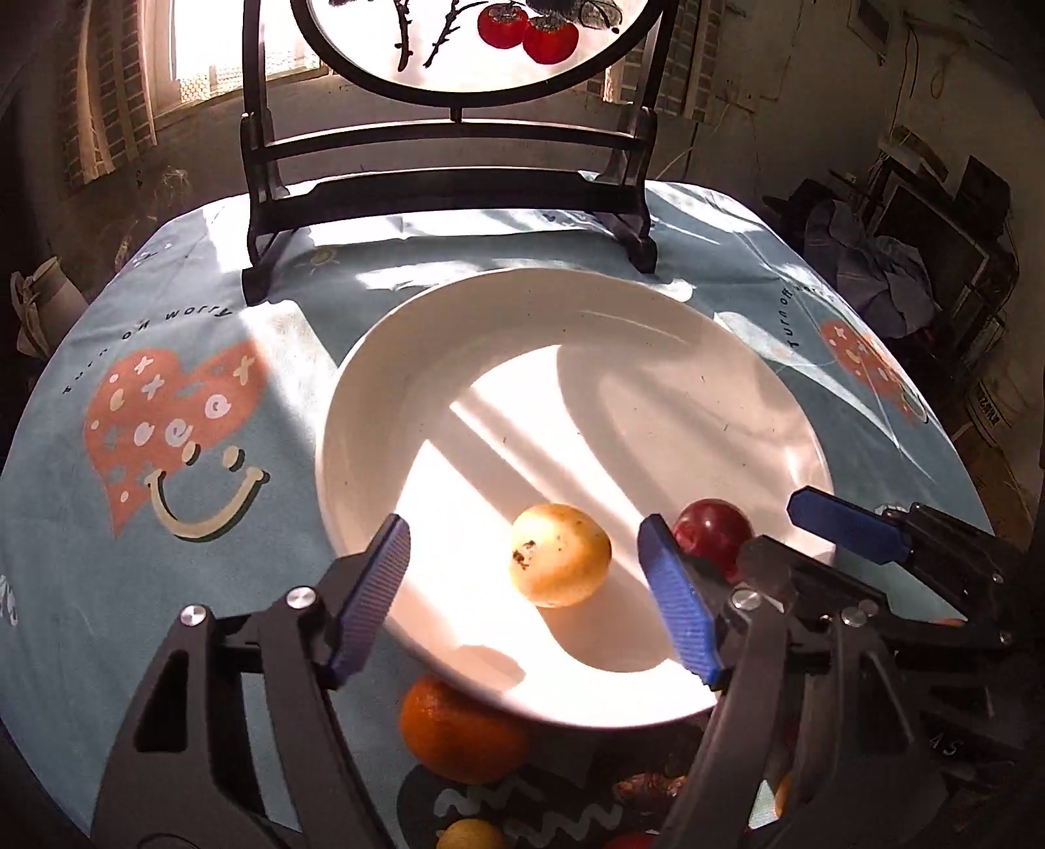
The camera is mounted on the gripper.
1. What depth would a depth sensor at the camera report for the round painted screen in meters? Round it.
0.31 m
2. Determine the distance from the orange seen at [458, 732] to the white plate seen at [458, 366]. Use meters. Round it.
0.18 m
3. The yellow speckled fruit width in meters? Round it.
0.03 m
